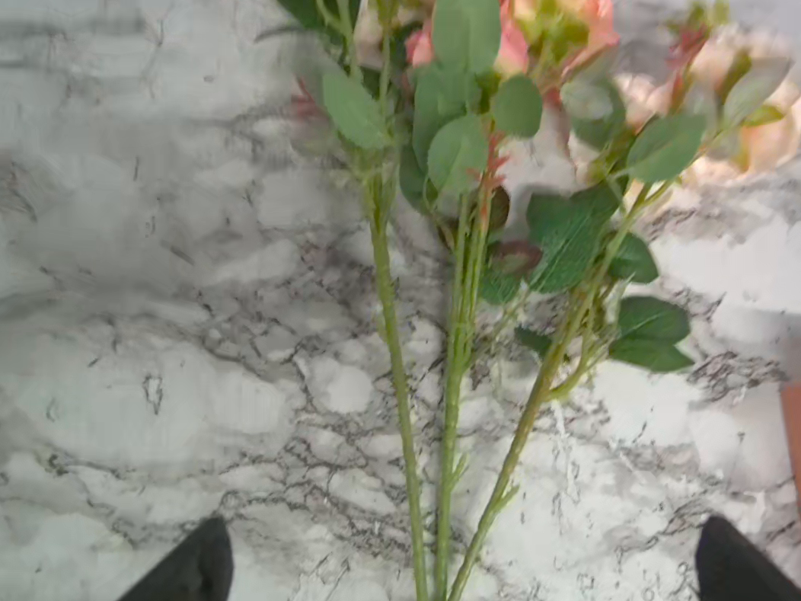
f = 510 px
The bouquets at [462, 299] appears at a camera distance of 249 mm.
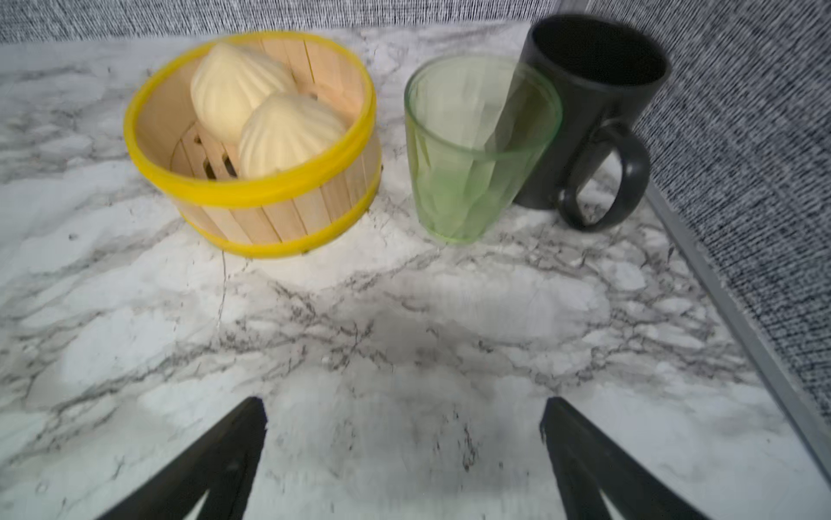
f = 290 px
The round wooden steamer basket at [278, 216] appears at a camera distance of 181 mm.
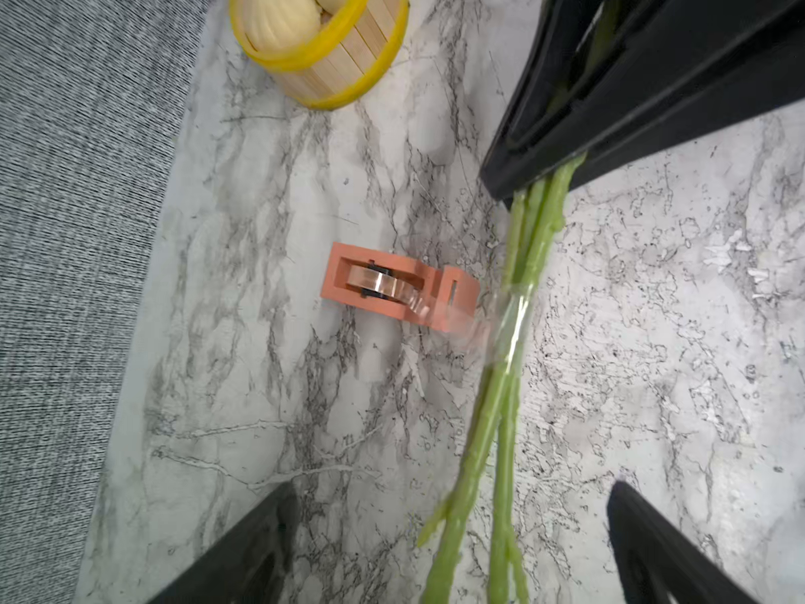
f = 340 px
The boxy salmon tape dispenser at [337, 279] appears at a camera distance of 262 mm.
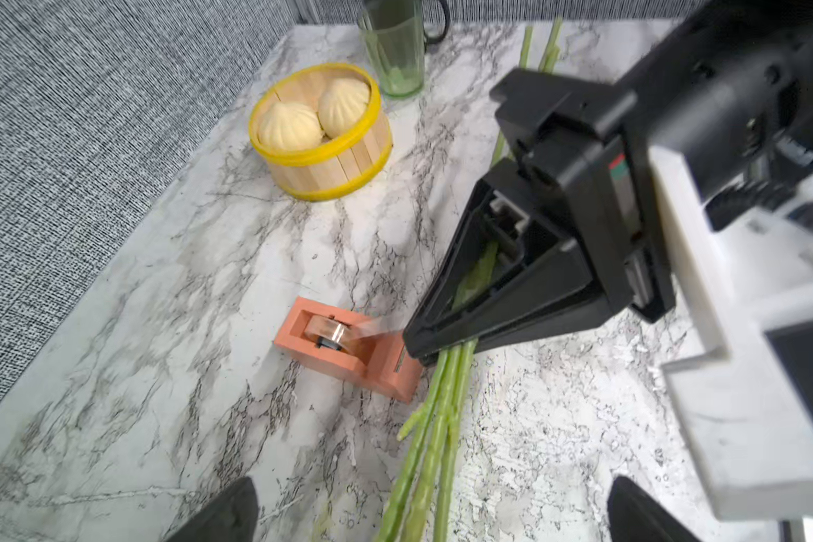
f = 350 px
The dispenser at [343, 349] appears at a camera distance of 283 mm.
